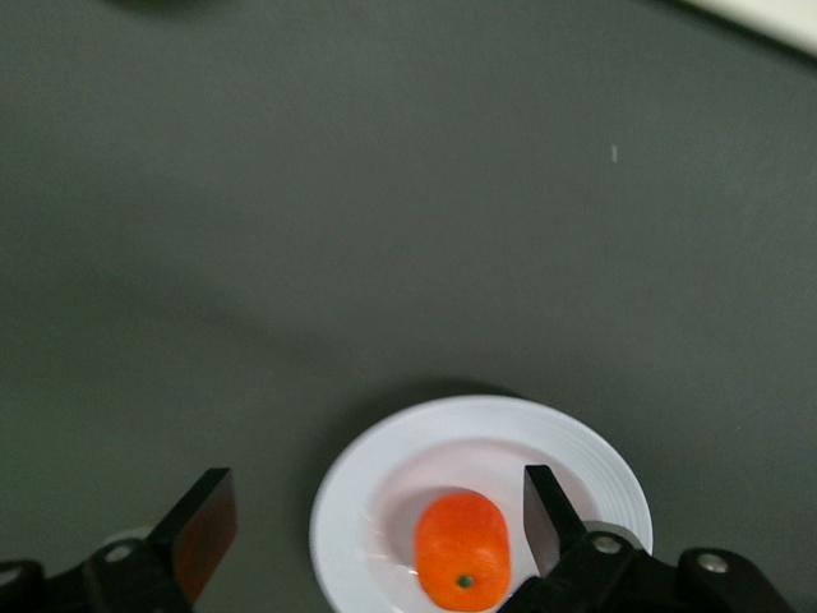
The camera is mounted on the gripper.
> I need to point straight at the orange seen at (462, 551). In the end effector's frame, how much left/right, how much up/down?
3.9 cm right and 8.6 cm down
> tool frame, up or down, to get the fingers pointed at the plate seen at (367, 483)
down
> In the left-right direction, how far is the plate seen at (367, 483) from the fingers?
1.8 cm left
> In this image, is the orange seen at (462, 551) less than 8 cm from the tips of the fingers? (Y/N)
N
